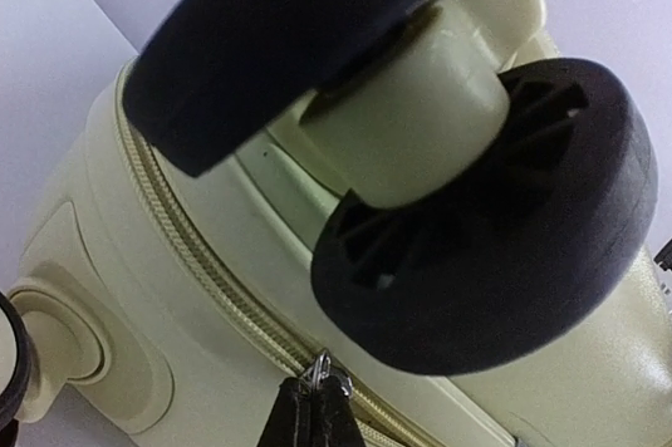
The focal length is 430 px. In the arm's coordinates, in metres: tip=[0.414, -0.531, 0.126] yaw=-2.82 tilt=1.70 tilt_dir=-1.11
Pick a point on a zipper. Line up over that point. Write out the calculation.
Zipper: at (388, 431)
Going straight down, the gripper lands: below the image
Gap right in the image: about 0.032 m
Gap up in the image: about 0.007 m
Image right, in the arm's axes = (cos(yaw), sin(yaw)) = (cos(-2.82), sin(-2.82)) = (-0.949, -0.316)
Image up, in the arm's axes = (-sin(yaw), cos(yaw)) = (0.316, -0.949)
Move = gap right * image right + gap up * image up = 0.032 * (-0.949, -0.316) + 0.007 * (0.316, -0.949) = (-0.028, -0.017) m
Target = tip + move = (0.414, -0.531) + (-0.028, -0.017) = (0.386, -0.548) m
Distance to move = sqrt((-0.028)^2 + (-0.017)^2) = 0.033 m
Already lined up (within 0.02 m)? 0.033 >= 0.02, so no
